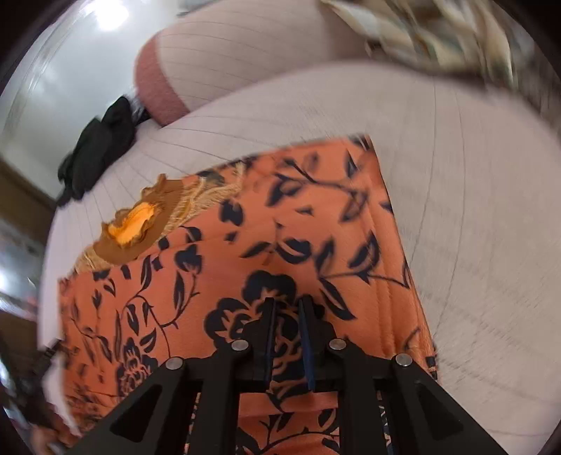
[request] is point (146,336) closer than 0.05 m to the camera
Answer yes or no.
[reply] No
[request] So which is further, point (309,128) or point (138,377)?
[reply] point (309,128)
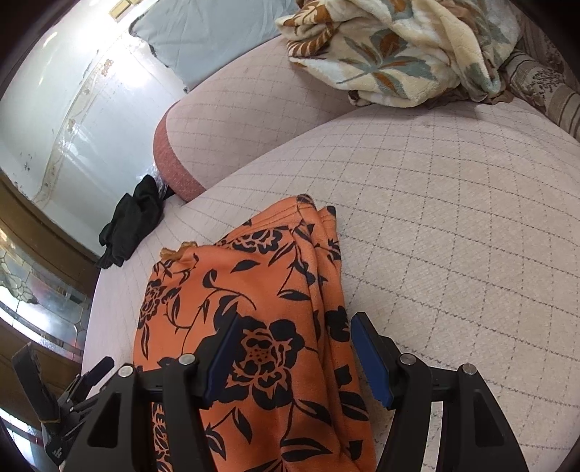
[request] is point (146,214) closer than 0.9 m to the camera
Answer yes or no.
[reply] Yes
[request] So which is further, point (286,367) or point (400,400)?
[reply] point (286,367)
